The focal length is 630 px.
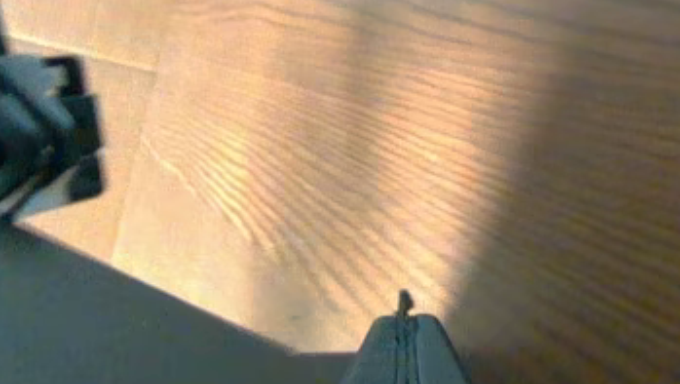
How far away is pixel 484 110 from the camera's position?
33.8cm

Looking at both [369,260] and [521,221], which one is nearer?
[521,221]

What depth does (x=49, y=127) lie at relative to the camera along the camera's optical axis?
226mm

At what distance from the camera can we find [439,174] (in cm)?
36.4

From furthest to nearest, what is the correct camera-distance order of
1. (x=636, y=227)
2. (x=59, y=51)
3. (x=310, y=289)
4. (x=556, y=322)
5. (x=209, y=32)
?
(x=59, y=51) > (x=209, y=32) > (x=310, y=289) > (x=556, y=322) > (x=636, y=227)

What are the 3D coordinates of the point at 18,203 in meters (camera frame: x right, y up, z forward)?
(-0.117, -0.004, 0.245)

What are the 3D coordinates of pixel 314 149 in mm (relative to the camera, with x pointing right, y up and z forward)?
(-18, 34, 498)

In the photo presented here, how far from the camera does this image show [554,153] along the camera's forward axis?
292 millimetres

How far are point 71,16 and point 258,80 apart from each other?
0.387 meters

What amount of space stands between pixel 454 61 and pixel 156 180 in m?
0.577

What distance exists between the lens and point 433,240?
0.361 metres

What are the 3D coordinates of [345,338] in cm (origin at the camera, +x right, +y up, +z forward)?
(0.5, -9.5, 42.6)

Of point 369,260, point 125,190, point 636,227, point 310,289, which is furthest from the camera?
point 125,190

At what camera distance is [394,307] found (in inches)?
15.13

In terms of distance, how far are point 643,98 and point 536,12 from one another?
0.084 metres

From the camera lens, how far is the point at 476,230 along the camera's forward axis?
332mm

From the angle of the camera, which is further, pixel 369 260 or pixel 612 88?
pixel 369 260

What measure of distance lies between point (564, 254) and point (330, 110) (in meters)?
0.247

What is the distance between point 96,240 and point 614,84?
2.748ft

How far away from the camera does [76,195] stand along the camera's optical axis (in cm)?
29.0

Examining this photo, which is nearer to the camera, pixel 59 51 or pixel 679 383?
pixel 679 383

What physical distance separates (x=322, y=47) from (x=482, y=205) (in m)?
0.234

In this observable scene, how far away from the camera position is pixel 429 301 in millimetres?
358
